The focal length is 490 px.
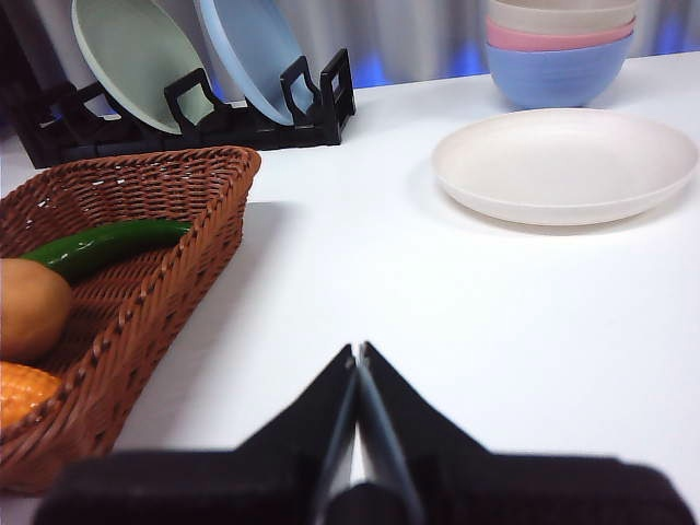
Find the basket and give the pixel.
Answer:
(165, 246)

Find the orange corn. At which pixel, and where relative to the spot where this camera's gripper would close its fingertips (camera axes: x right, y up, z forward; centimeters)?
(20, 395), offset (-16.0, -3.8, 9.9)

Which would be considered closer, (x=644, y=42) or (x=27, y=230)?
(x=27, y=230)

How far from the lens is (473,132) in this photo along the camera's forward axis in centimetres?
49.0

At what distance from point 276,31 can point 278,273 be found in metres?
0.427

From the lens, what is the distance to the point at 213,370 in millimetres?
292

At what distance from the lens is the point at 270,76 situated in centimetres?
61.5

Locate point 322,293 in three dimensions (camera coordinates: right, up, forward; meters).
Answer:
(-0.025, -0.023, 0.341)

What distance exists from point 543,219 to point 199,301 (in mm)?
249

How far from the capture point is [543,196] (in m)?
0.403

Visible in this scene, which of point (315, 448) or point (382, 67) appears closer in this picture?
point (315, 448)

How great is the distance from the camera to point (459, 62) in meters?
0.759

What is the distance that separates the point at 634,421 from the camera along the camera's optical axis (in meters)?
0.223

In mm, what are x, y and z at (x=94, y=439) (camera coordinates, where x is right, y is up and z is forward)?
(-125, -84, 234)

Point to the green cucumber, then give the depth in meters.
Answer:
(104,244), 0.365 meters

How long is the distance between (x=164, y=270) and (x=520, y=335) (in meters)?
0.199

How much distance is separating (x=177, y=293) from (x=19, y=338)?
83mm

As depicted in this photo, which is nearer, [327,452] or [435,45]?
[327,452]

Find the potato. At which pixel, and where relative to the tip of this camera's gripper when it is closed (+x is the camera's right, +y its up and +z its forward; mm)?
[27, 307], offset (-177, 1, 132)

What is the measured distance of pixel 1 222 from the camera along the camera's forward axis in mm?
376

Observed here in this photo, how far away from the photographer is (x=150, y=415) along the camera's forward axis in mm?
268
